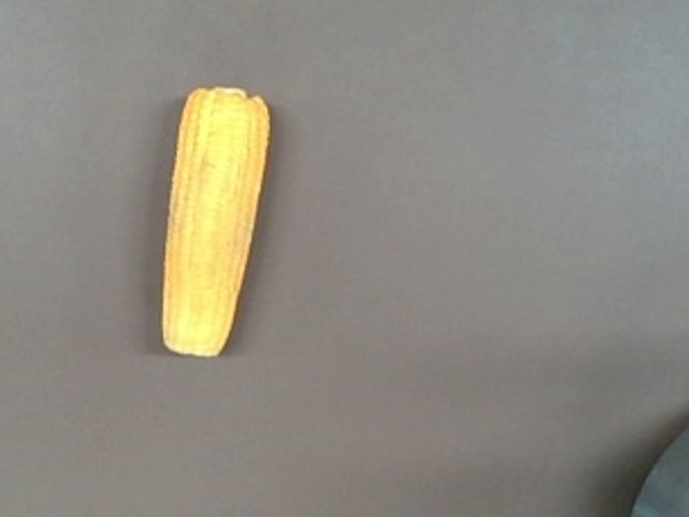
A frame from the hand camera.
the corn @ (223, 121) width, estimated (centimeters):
4.8
